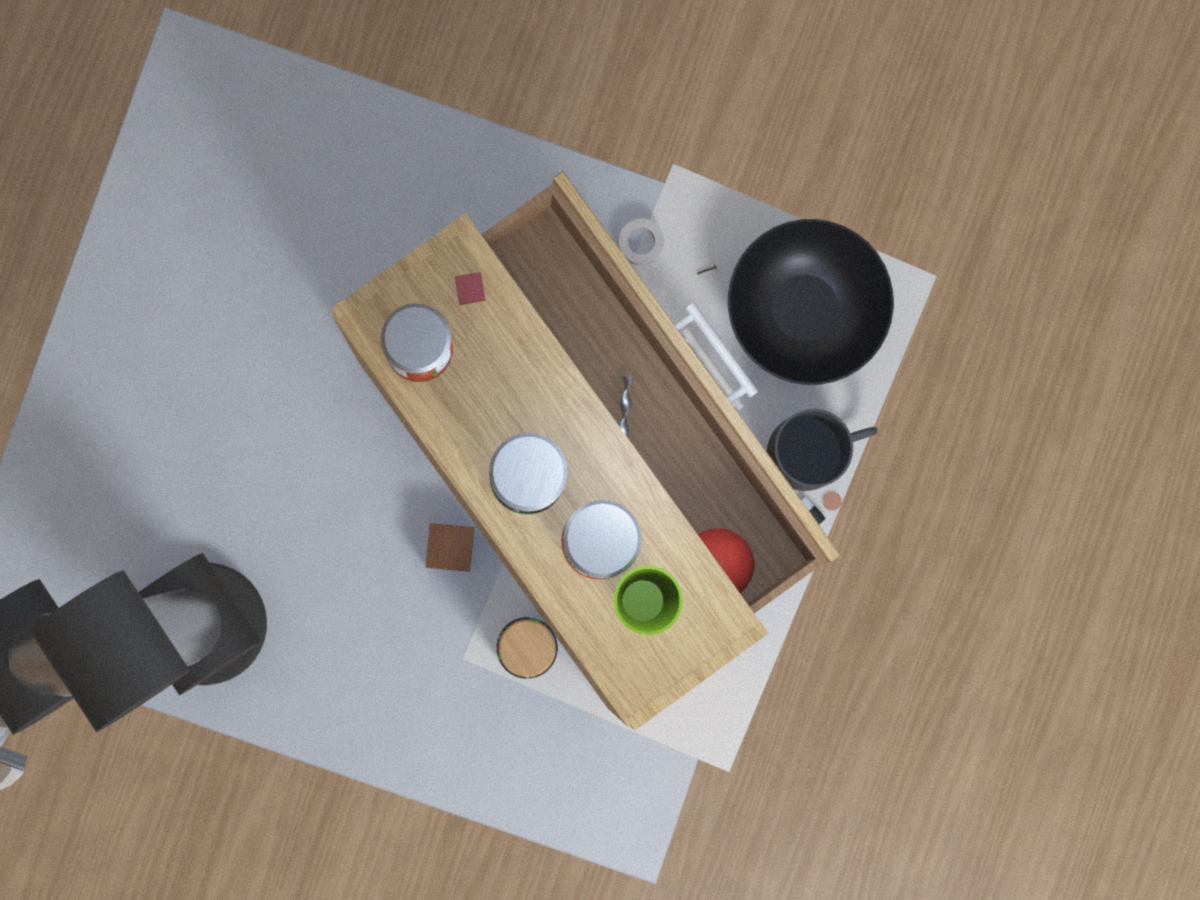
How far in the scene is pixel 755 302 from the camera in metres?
3.604

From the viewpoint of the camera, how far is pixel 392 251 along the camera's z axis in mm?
3607

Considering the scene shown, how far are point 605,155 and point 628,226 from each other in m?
0.955

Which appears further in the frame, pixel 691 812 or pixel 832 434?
pixel 691 812

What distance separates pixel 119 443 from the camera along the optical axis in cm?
358.5

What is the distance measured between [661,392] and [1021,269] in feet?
4.938

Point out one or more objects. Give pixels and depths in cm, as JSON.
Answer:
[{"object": "cube", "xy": [449, 547], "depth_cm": 354.0}, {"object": "coin", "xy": [831, 501], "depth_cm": 360.5}]

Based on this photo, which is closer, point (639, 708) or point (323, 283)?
point (639, 708)

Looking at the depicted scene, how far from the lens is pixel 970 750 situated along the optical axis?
4.507 m

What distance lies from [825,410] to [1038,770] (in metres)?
1.195

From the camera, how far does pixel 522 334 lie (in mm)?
3024

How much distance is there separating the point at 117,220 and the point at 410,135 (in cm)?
35.6

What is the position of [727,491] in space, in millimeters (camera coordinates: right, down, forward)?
(131, 43, 3161)

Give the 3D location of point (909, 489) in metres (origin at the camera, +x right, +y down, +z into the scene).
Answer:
(0.454, 0.058, 4.524)

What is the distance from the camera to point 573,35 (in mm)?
4545

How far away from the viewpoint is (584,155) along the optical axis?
3620mm

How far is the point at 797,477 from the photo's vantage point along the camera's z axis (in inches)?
141.85

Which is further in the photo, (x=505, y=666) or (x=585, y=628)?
(x=505, y=666)
